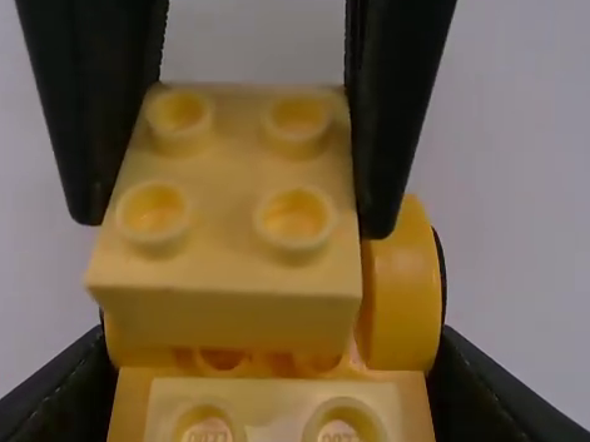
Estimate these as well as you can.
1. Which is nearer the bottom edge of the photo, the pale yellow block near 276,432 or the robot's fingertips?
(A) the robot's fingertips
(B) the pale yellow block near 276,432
(B)
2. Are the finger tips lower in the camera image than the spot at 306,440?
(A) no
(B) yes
(A)
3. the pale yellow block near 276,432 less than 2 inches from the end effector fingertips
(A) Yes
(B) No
(A)
